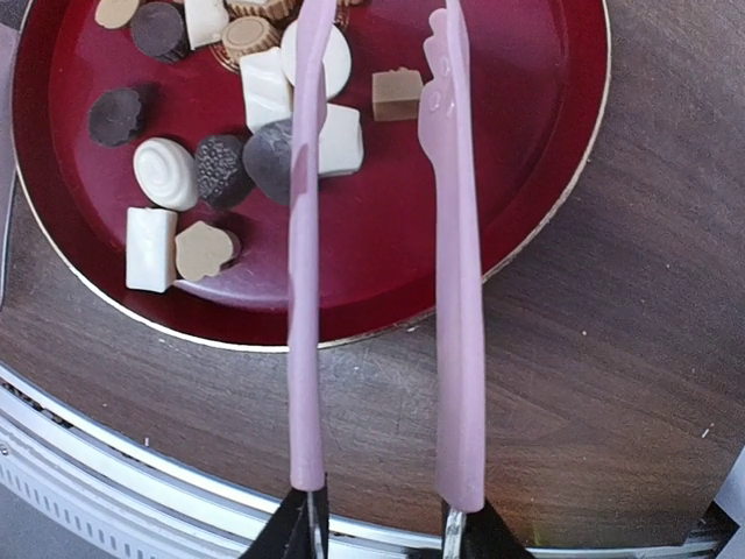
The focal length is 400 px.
<question>If this photo were printed and then turned round through a half circle, which side would the red plate located at (539,51) be on, left or right?</question>
<answer>left</answer>
<question>Moving sideways, through which edge could the chocolate located at (118,113) leave the frame after the shorter trip: right or left?</question>
<answer>left</answer>
